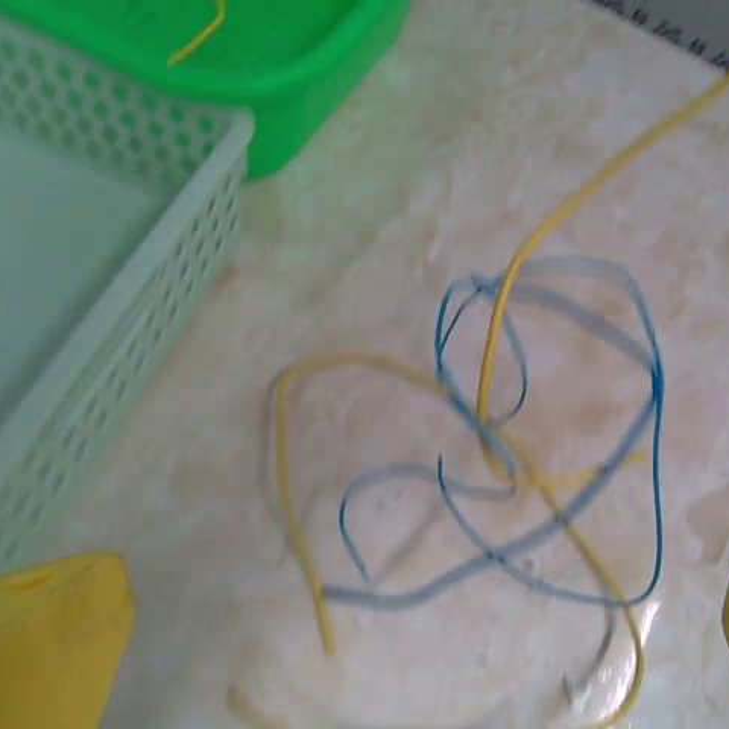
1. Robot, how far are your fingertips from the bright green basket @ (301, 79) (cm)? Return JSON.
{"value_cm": 24.4}
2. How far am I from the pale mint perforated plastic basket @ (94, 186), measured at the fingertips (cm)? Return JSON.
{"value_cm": 33.2}
